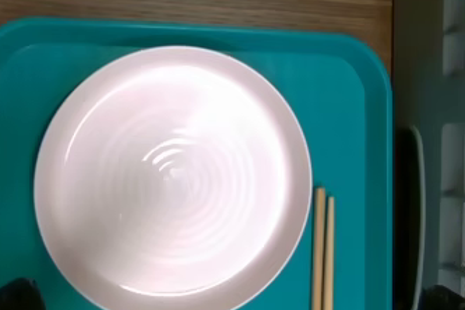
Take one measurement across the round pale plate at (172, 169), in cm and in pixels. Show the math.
True span ≈ 18.4 cm
Edges: (35, 185), (310, 185)
Apparent span = 310 − 35 = 275 px
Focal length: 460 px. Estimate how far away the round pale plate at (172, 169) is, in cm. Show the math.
Distance from the camera = focal length × true span / apparent span = 460 × 18.4 / 275 = 30.8 cm
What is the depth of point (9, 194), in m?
0.29
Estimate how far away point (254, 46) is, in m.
0.33
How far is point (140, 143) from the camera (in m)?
0.31
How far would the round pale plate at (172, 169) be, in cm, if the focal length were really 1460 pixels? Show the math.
Distance from the camera = focal length × true span / apparent span = 1460 × 18.4 / 275 = 97.7 cm
